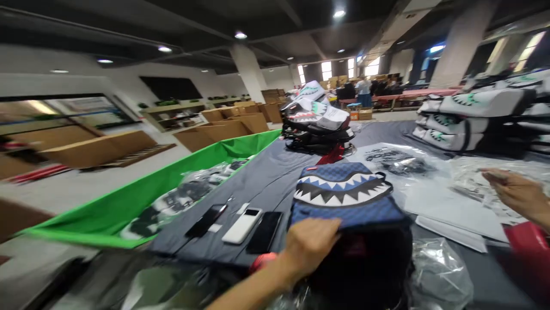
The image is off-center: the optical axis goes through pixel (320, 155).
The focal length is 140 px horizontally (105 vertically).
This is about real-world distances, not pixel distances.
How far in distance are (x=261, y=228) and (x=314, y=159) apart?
575 mm

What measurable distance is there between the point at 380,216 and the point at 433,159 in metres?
0.744

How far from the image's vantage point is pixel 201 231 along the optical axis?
0.524 meters

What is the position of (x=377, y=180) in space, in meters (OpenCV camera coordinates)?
(0.229, 0.132, 0.542)

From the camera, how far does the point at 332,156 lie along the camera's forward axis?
2.975ft

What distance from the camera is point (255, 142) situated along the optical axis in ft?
7.513

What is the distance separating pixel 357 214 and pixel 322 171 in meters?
0.259

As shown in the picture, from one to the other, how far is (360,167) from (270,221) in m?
0.455

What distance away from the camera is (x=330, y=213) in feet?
1.214

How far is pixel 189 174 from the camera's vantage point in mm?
1551

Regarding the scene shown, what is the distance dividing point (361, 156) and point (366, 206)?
1.894 feet

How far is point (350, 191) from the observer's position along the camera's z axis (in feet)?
1.523

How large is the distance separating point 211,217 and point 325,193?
0.543m

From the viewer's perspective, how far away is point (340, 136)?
896 mm

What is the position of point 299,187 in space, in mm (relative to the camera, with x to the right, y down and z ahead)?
(-80, 160, 522)

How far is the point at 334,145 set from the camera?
90.4 centimetres

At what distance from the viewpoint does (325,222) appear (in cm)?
24.3

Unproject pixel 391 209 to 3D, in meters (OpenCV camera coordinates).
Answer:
(0.197, 0.197, 0.372)
